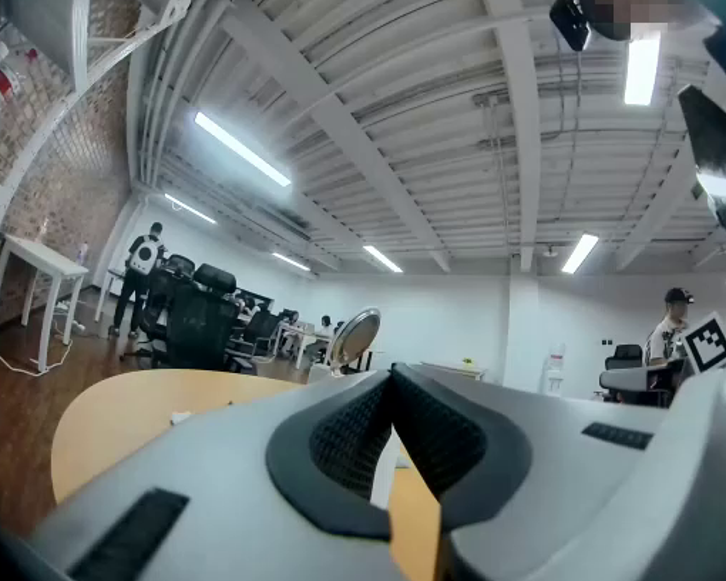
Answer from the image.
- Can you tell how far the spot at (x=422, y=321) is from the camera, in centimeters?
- 433.9 centimeters, roughly.
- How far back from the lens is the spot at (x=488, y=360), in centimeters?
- Estimated at 346.9 centimeters.
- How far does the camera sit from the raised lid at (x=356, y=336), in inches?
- 15.1 inches from the camera.
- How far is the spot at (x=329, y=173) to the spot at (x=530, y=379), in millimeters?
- Estimated: 4469 millimeters.
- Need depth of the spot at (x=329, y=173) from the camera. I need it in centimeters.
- The depth is 260.5 centimeters.
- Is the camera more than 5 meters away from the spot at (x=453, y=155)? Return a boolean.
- false
